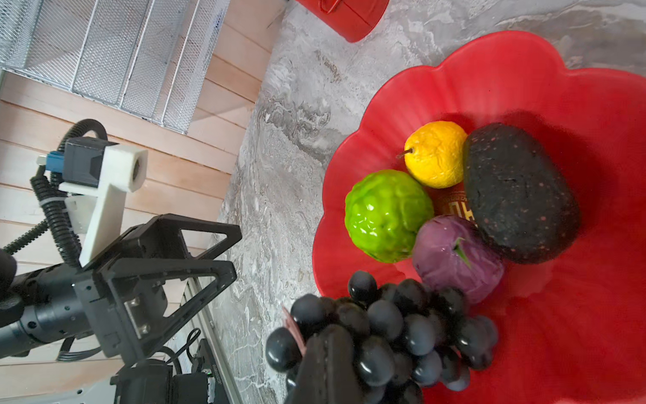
Prompt: is the spot at pixel [315, 221] closer than 63 cm to the camera
Response: yep

Prompt: Tell me the distance from the camera to the spot at pixel [166, 245].
Response: 28.8 cm

Prompt: The spot at pixel [234, 54] to the spot at pixel [166, 245], how far?
Response: 55.2 cm

Prompt: What's the depth to the spot at pixel [336, 128]?
Response: 39.9 cm

Prompt: What is the distance between the spot at pixel [15, 57] and the spot at pixel [315, 221], measured point to point?
Response: 55.8 cm

Prompt: Is the spot at pixel [234, 54] farther from the camera than the spot at pixel [15, 57]?
Response: yep

Prompt: Using depth, how far is the spot at pixel [403, 290] from the spot at pixel [336, 128]?
Response: 27.6 cm

Prompt: I need to know: is the spot at pixel [403, 290] over 12 cm from the camera?
Response: yep

